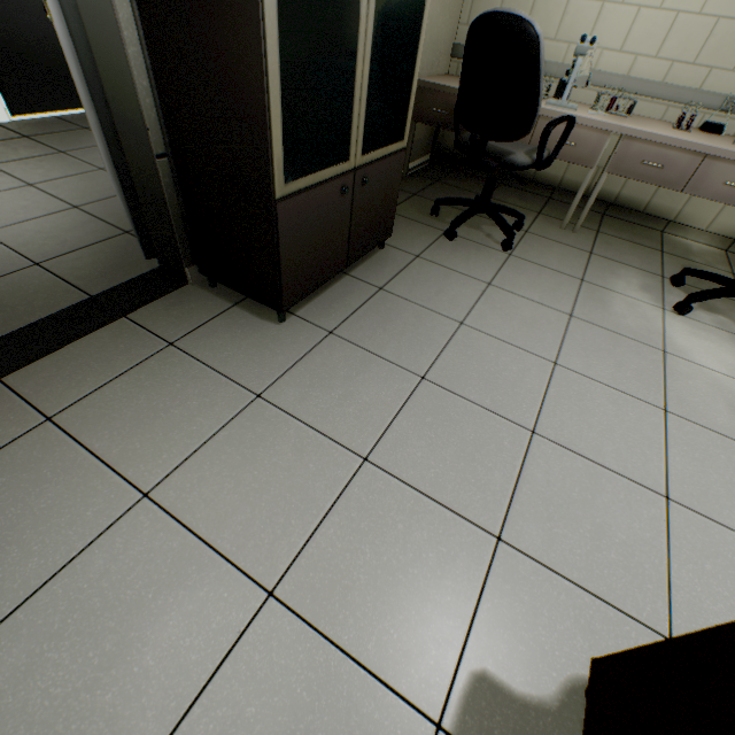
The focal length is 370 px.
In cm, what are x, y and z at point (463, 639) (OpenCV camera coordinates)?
(25, 72, 97)

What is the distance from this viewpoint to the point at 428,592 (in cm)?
104

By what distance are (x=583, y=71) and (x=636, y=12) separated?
0.41 m

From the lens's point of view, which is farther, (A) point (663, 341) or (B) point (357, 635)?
(A) point (663, 341)

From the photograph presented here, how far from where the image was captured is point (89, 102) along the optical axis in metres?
1.76

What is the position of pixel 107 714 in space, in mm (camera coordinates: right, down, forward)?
(-568, 758, 802)

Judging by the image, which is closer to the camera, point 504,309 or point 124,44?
point 124,44

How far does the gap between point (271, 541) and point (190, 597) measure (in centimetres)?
24

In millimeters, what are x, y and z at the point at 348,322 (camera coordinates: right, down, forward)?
(-96, -230, 1864)

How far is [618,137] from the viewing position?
3.09 m

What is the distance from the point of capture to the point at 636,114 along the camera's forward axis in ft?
9.69

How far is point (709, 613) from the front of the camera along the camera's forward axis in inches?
42.8

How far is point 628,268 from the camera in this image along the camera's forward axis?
268cm

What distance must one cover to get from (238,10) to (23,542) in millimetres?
1594

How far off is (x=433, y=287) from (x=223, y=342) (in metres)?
1.23

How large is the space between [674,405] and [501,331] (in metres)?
0.84

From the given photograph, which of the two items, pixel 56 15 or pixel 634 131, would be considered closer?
pixel 56 15

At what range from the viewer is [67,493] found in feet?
3.67

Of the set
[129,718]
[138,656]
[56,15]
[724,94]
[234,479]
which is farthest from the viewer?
[724,94]

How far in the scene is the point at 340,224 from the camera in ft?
5.91

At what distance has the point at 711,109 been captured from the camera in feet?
8.88

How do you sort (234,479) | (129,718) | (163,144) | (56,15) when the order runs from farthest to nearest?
(56,15) → (163,144) → (234,479) → (129,718)

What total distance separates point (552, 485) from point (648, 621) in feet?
1.42
